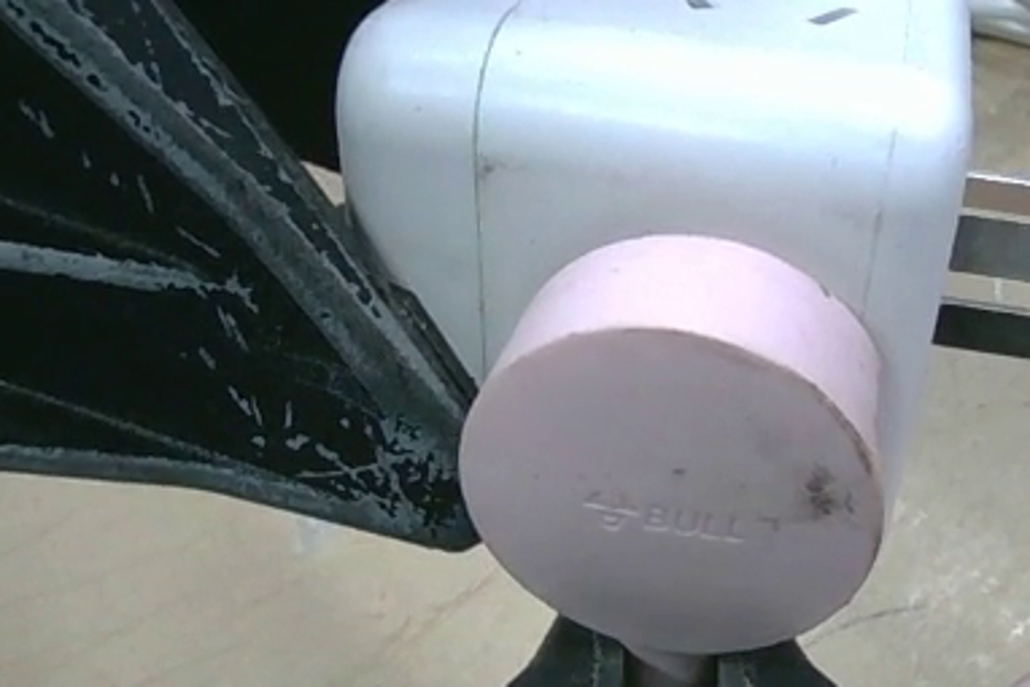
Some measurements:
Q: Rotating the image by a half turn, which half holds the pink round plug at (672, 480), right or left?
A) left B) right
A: A
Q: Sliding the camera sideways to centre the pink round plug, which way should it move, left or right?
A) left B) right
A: B
